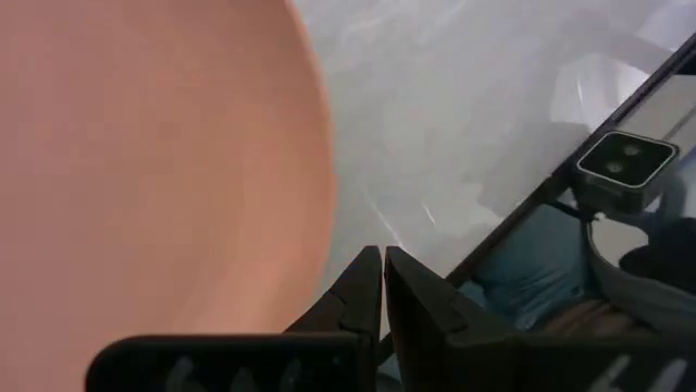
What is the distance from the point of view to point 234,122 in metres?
0.183

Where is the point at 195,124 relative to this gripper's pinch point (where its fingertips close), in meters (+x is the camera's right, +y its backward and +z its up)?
(-0.089, -0.067, 0.057)

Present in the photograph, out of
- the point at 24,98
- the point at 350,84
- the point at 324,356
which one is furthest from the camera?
the point at 350,84

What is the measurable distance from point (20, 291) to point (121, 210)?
56 millimetres

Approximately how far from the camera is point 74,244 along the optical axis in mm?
169

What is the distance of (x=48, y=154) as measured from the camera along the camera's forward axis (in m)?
0.152

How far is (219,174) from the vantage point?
191mm

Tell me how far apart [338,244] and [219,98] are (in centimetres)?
13.0

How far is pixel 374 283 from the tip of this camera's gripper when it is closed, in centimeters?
3.1

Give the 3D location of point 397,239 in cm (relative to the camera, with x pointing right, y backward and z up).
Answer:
(3.7, -28.5, -3.1)

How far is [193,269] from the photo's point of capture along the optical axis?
8.04 inches

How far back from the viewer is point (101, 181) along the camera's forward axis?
0.542 ft

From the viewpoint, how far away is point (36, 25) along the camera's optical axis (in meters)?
0.136

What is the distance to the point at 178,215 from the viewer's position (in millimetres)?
190

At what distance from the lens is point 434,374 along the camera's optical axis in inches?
2.44

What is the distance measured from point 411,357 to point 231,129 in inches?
5.89

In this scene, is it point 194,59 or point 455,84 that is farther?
point 455,84

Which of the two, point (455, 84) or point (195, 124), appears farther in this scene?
point (455, 84)

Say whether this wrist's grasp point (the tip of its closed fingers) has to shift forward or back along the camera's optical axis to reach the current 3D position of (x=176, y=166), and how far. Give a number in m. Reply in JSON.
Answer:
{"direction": "forward", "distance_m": 0.069}

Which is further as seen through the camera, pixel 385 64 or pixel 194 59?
pixel 385 64

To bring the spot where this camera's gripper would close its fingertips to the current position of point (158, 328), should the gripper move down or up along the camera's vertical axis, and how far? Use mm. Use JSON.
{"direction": "down", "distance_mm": 54}

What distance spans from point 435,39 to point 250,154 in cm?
14.9

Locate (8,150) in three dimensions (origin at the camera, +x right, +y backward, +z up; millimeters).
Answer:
(-143, -145, 20)

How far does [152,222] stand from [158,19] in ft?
0.323

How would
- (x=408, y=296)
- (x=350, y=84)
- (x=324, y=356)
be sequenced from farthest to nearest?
(x=350, y=84)
(x=408, y=296)
(x=324, y=356)

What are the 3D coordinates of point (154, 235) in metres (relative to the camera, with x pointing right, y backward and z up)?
(-0.105, -0.188, -0.019)

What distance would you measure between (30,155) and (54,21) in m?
0.056
